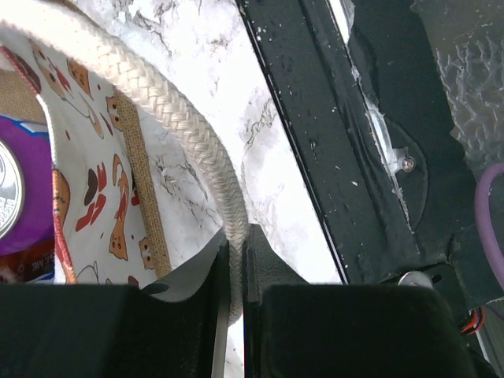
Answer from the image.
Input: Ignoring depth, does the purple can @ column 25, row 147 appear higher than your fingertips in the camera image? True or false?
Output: True.
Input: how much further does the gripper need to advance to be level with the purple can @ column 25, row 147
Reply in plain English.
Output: Projected onto the approach axis, the distance from the fingertips to the purple can comes to 1.9 cm.
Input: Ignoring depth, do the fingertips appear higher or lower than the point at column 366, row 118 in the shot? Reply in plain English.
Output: The fingertips are lower in the shot.
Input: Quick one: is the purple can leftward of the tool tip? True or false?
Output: True.
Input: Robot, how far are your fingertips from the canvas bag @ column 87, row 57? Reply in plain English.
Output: The separation between the fingertips and the canvas bag @ column 87, row 57 measures 9.9 cm.
